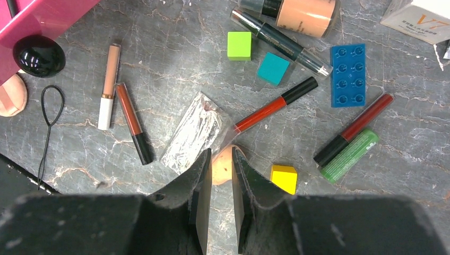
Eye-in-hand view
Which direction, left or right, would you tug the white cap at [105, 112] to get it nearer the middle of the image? Right.
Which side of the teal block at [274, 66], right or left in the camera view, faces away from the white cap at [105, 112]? Right.
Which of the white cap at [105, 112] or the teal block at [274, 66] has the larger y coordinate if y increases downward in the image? The white cap.
